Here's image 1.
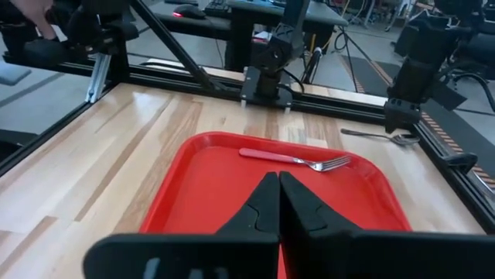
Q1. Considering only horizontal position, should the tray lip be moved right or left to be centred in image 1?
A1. right

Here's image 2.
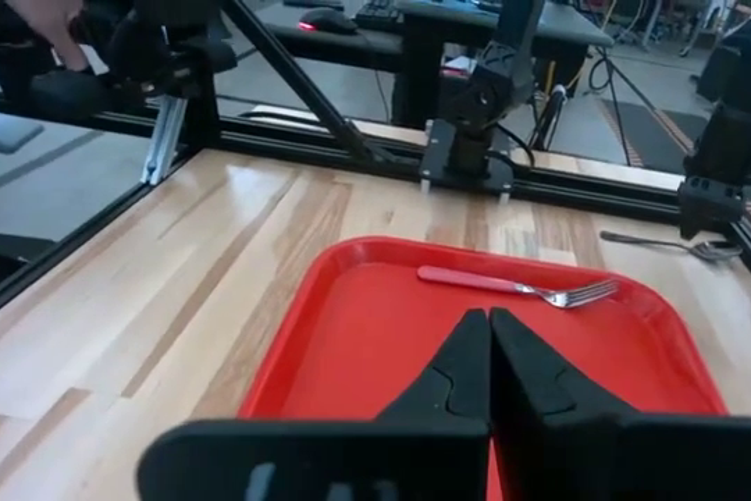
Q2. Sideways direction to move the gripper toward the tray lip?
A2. left

